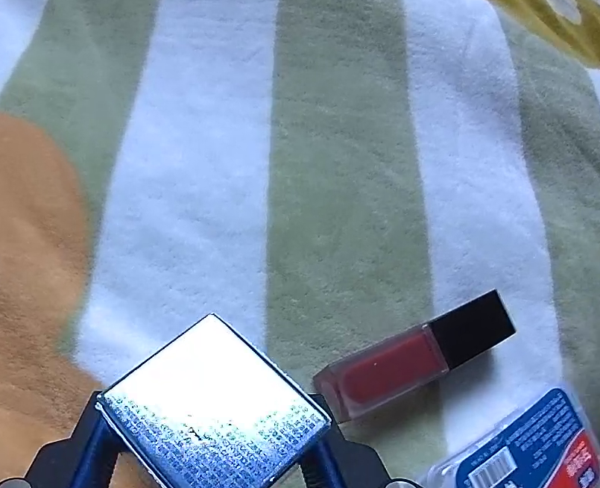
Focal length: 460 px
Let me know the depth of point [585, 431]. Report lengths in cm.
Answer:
Depth: 14.4cm.
